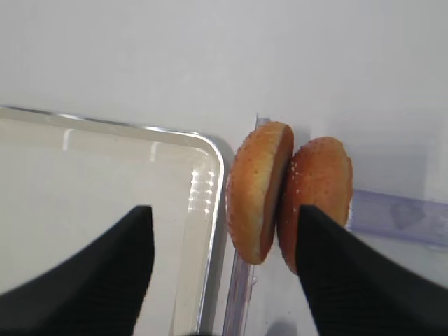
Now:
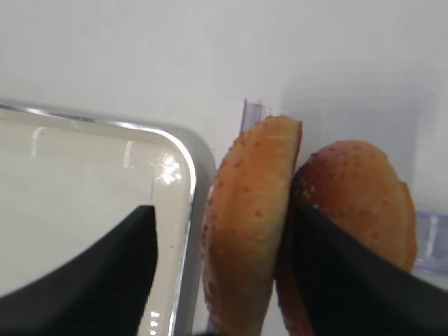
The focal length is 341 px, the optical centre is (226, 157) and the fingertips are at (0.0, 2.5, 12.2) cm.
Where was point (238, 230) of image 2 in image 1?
[245, 181]
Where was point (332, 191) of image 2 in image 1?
[305, 163]
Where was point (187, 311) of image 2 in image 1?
[216, 267]
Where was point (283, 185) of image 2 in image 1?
[270, 157]
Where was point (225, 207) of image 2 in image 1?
[238, 171]
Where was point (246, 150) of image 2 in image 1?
[251, 140]
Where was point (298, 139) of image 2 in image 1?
[286, 135]
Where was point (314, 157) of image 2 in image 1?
[300, 147]
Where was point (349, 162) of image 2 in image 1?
[317, 147]
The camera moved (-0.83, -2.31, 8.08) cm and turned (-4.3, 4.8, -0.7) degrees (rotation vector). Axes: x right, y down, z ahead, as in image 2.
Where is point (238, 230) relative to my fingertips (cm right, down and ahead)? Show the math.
Same point in image 1: (245, 181)
Lens distortion: small
Corrected for the turn = (245, 181) rotated by (4.3, -4.8, 0.7) degrees = (216, 155)
Parallax in y = 155 − 230 = -75 px
Pixels from centre = 155 − 157 = -2 px
Depth = (focal length × move down − pixels from centre × move ahead) ÷ parallax = (341 × (-2.31) − (-2) × 8.08) ÷ (-75) = (-787.71 − (-16.16)) ÷ (-75) = -771.55 ÷ (-75) = 10.3 cm
Right of the camera = (x − centre x) × depth ÷ focal length = (238 − 226) × 10.3 ÷ 341 = 0.4 cm
Down from the camera = (y − centre y) × depth ÷ focal length = (230 − 157) × 10.3 ÷ 341 = 2.2 cm
From the fingertips = (right, down, depth) − fingertips = (0.4, 2.2, 10.3) − (0.0, 2.5, 12.2) = (0.4, -0.3, -1.9) cm
Would the fingertips close on that exact spot? maybe
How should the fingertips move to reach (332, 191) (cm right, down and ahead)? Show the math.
Same point in image 1: (305, 163)
Lens distortion: small
Corrected for the turn = (305, 163) rotated by (4.3, -4.8, 0.7) degrees = (276, 138)
Parallax in x = 276 − 332 = -56 px
Pixels from centre = 276 − 226 = 50 px
Depth = (focal length × move right − pixels from centre × move ahead) ÷ parallax = (341 × (-0.83) − 50 × 8.08) ÷ (-56) = (-283.03 − 404) ÷ (-56) = -687.03 ÷ (-56) = 12.3 cm
Right of the camera = (x − centre x) × depth ÷ focal length = (332 − 226) × 12.3 ÷ 341 = 3.8 cm
Down from the camera = (y − centre y) × depth ÷ focal length = (191 − 157) × 12.3 ÷ 341 = 1.2 cm
From the fingertips = (right, down, depth) − fingertips = (3.8, 1.2, 12.3) − (0.0, 2.5, 12.2) = (3.8, -1.3, 0.1) cm
Would the fingertips close on that exact spot? maybe
